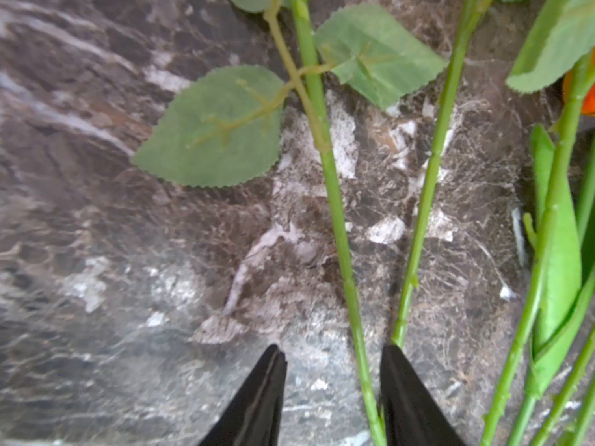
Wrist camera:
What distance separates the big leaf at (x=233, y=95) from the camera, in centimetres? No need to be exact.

9

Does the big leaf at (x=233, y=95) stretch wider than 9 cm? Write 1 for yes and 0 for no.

0

